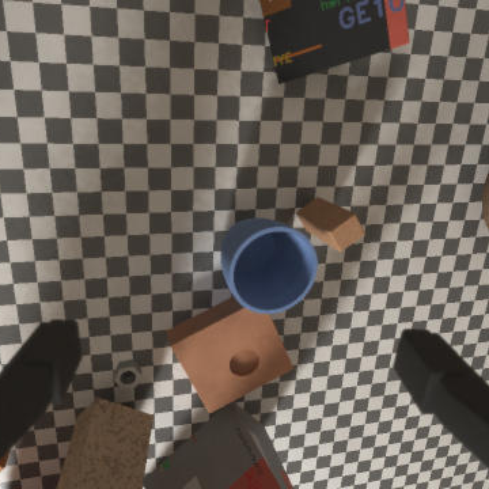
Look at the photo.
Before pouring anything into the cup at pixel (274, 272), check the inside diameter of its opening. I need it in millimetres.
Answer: About 56 mm
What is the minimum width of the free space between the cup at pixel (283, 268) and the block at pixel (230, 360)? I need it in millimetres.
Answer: About 9 mm
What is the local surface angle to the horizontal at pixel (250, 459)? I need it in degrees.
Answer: About 73°
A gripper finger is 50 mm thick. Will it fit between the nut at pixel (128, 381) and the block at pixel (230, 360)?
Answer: No
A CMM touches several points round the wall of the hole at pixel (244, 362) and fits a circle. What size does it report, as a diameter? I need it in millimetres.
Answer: About 25 mm
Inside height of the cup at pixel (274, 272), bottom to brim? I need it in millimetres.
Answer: About 51 mm
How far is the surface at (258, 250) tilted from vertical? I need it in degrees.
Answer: About 90°
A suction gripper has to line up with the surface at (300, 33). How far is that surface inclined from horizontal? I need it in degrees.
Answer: About 24°
